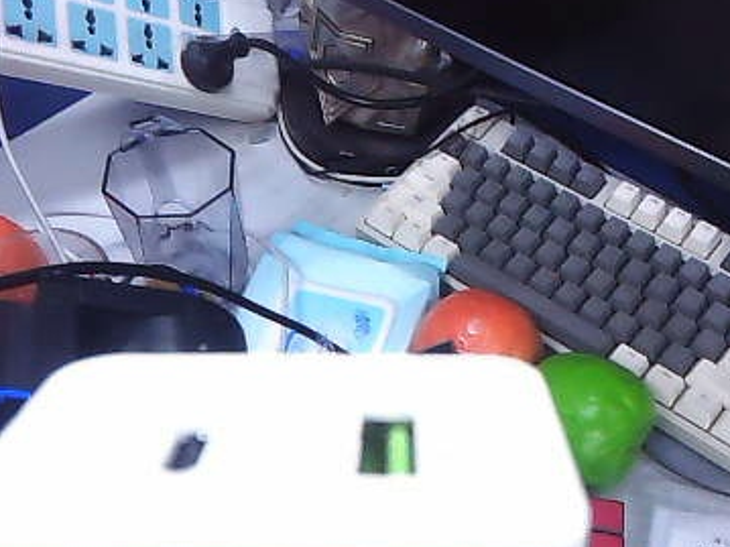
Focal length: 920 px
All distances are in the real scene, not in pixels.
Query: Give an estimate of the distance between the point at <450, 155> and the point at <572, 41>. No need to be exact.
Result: About 8 inches.
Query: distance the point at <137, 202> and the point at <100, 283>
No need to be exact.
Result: About 13 inches.
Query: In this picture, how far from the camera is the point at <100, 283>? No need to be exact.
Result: About 11 inches.
